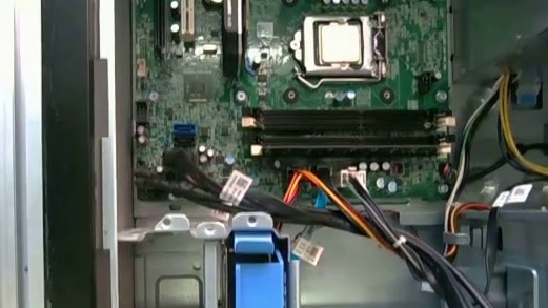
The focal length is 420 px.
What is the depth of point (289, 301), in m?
0.189
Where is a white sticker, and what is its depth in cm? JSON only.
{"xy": [238, 184], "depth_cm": 24.6}
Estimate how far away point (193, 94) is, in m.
0.316
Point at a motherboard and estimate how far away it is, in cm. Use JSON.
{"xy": [280, 65], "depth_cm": 31.9}
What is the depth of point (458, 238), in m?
0.294
